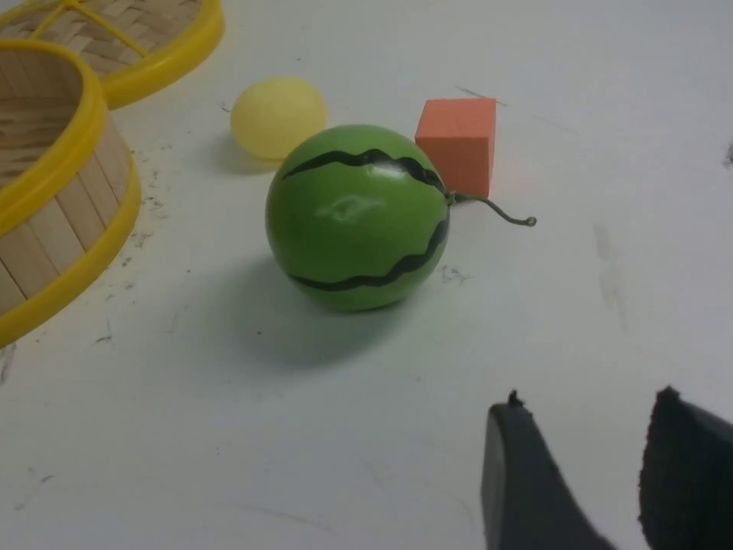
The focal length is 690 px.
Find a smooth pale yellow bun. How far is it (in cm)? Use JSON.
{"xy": [278, 109], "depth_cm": 38.0}
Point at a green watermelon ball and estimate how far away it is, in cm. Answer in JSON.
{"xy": [359, 197], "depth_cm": 25.5}
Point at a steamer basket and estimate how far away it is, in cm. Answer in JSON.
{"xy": [3, 163], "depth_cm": 39.4}
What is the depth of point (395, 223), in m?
0.259
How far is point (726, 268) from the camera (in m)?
0.287
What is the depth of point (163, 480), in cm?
26.0
